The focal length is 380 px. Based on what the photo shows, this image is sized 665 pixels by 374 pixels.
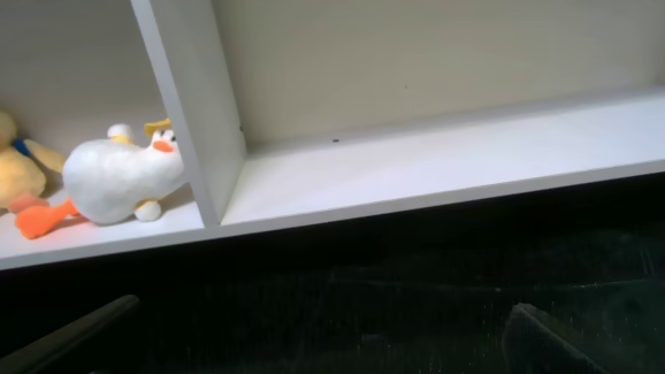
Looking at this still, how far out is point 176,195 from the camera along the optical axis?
37.5cm

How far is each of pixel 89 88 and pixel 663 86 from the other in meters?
0.703

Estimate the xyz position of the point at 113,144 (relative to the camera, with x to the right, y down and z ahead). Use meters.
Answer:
(-0.203, -0.039, 0.344)

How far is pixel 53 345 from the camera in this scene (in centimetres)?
6.9

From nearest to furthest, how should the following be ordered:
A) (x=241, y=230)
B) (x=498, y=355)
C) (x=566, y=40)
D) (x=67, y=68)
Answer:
1. (x=498, y=355)
2. (x=241, y=230)
3. (x=67, y=68)
4. (x=566, y=40)

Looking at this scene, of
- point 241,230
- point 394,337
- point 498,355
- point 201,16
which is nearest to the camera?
point 498,355

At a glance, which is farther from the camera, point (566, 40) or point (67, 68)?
point (566, 40)

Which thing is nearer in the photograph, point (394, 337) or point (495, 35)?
point (394, 337)

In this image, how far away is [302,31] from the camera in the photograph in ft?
1.411

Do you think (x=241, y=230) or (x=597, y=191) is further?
(x=597, y=191)

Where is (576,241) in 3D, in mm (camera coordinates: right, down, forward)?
(233, 52, 361)

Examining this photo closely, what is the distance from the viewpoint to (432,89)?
1.555 feet

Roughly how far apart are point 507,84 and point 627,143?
6.50 inches

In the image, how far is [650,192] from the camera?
405 millimetres

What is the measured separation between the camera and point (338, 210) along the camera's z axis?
31.7 cm

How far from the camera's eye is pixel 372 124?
48.8 centimetres

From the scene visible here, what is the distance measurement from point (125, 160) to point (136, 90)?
5.39 inches

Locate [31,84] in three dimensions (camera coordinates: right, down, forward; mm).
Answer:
(-342, -116, 420)

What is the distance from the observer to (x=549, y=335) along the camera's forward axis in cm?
8.1

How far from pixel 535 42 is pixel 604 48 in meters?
0.092

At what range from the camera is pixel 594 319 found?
28.4cm

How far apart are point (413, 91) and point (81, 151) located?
0.367 meters

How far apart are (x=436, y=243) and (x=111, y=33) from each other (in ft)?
1.365
